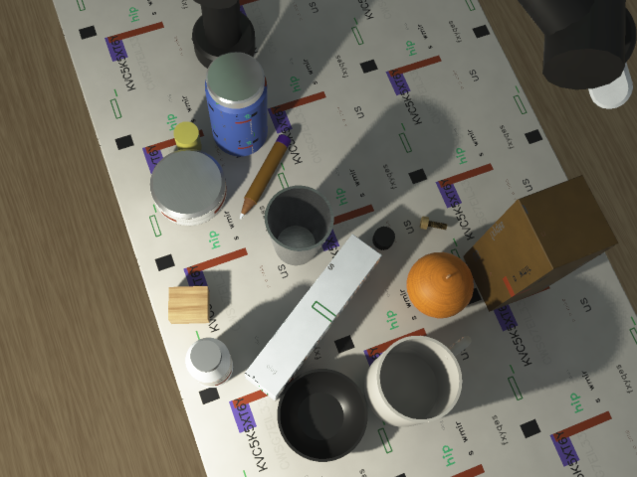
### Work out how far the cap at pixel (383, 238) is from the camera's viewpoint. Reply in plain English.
Relative to the camera, the cap at pixel (383, 238) sits at a depth of 84.0 cm.

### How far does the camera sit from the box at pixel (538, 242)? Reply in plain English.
By my estimate, the box at pixel (538, 242) is 65.6 cm from the camera.

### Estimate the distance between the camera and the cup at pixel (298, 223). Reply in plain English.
The cup at pixel (298, 223) appears at a camera distance of 84.3 cm.

